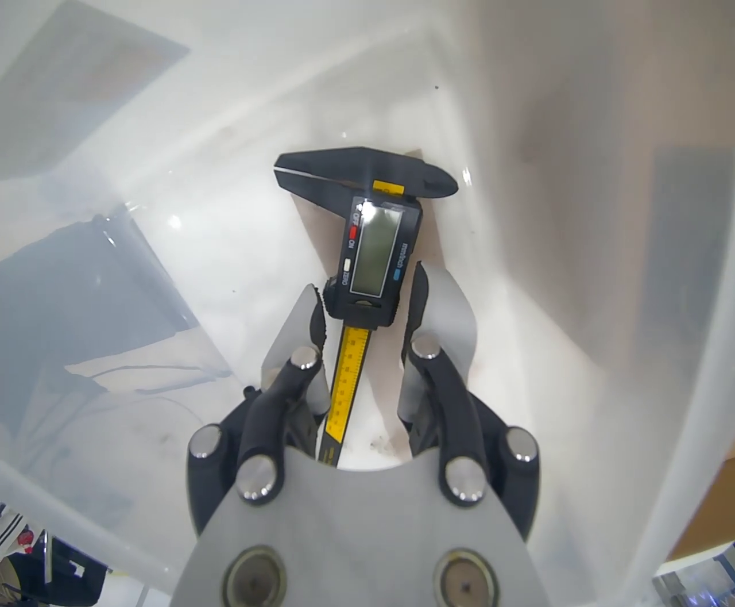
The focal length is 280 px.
Checking: how far is the caliper @ (376, 253) from my camera right now in centimetres? Format: JSON
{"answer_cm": 10.8}
Checking: how far is the spot at (362, 73) from my camera right now in centimetres? Format: JSON
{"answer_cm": 9.9}
Checking: how far is the spot at (278, 231) from my camera right now in centimetres? Format: JSON
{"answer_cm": 12.7}
